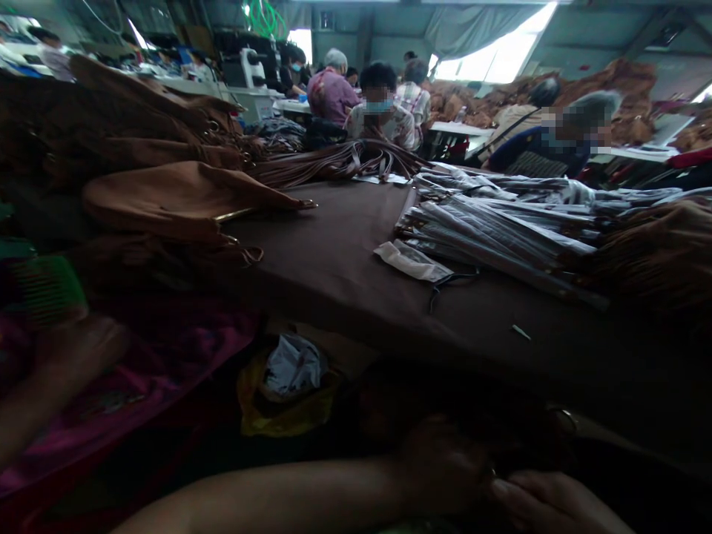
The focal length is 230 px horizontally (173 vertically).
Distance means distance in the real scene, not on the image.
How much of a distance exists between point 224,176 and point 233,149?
0.626 feet

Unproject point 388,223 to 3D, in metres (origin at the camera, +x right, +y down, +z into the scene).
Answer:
(0.082, -0.145, 0.578)

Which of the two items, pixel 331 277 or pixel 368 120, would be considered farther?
pixel 368 120

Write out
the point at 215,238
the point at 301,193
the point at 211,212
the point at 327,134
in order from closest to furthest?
the point at 215,238 < the point at 211,212 < the point at 301,193 < the point at 327,134

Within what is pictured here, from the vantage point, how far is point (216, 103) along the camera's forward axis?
0.769 metres

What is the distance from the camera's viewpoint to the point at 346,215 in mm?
599

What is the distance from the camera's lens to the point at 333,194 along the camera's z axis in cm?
69.0

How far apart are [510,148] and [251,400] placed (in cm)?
184.0

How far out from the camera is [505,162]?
4.049ft

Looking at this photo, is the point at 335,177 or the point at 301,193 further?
the point at 335,177

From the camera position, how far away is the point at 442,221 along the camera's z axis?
516 mm

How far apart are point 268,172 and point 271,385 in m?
0.839

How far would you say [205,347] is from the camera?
0.516 m

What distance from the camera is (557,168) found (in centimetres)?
116.0

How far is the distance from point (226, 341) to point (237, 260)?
0.288m

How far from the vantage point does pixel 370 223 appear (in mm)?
575

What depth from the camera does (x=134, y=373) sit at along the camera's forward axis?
40.5 cm

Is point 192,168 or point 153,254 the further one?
point 192,168

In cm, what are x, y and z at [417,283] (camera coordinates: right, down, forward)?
(11.3, 4.0, 42.2)

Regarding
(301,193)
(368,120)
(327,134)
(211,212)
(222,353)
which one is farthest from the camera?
(368,120)

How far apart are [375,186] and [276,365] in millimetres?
770

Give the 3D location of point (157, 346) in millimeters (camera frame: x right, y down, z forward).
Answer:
(-371, 196, 444)

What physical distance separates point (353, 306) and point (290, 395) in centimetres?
53.4
